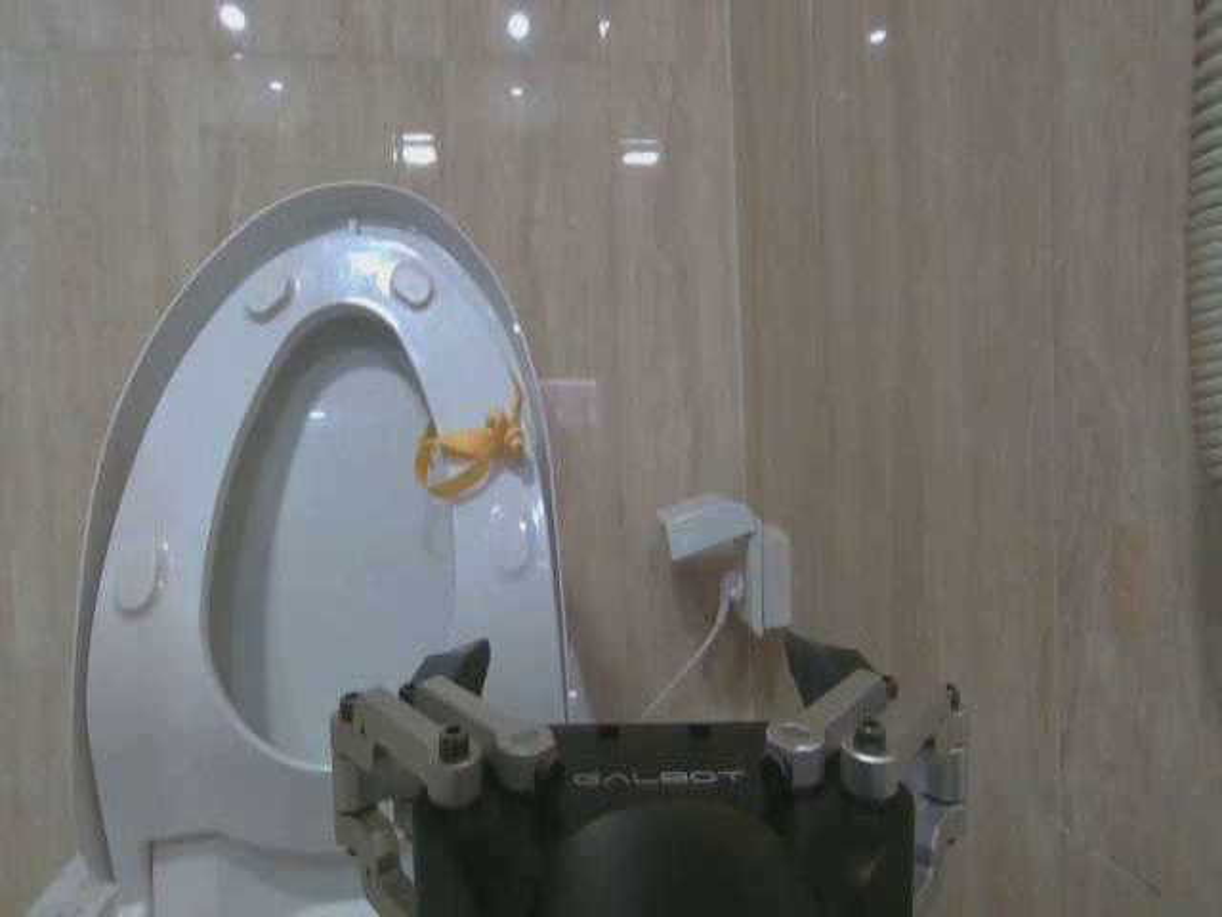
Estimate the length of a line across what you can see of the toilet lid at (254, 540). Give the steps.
Actual size ≈ 39.0 cm
Opposite edges: (82, 562), (552, 504)
Apparent size = √((552 - 82)² + (562 - 504)²) = 474 px
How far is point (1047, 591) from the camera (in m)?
0.374
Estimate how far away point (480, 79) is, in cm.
86.8
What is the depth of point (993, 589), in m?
0.419
